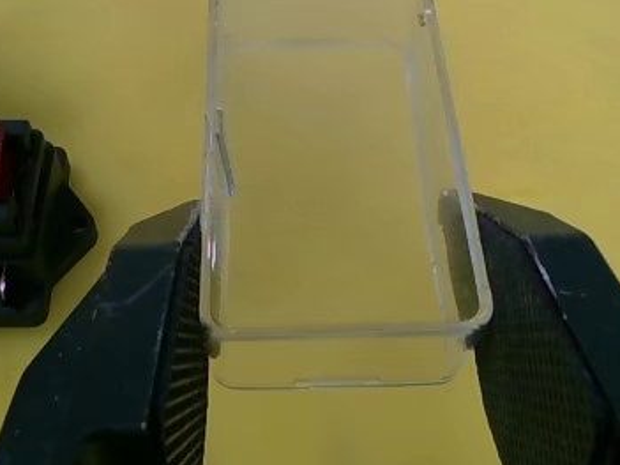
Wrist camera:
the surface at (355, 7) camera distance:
11.5 cm.
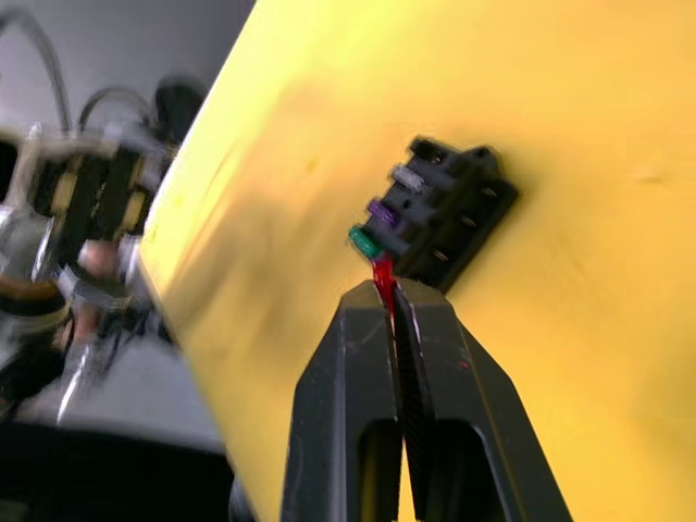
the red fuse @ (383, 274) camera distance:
9.4 cm.
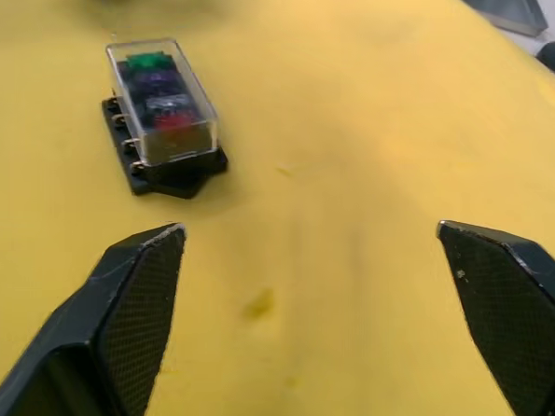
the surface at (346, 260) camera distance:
17.7 cm.
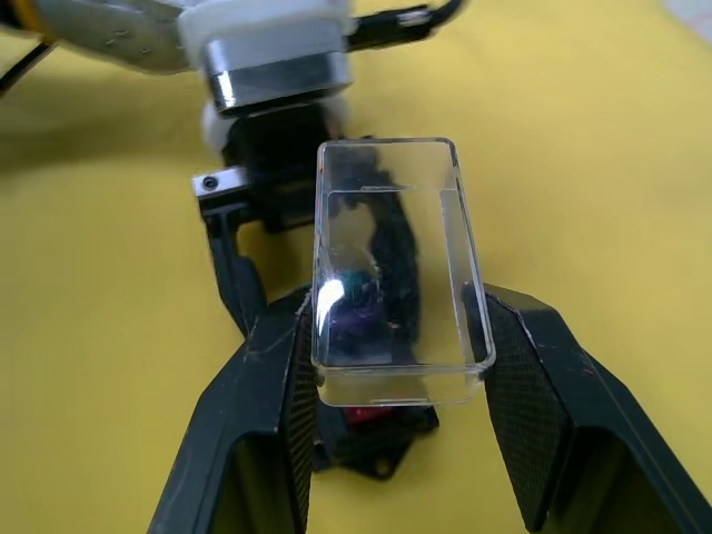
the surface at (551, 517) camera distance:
6.5 cm.
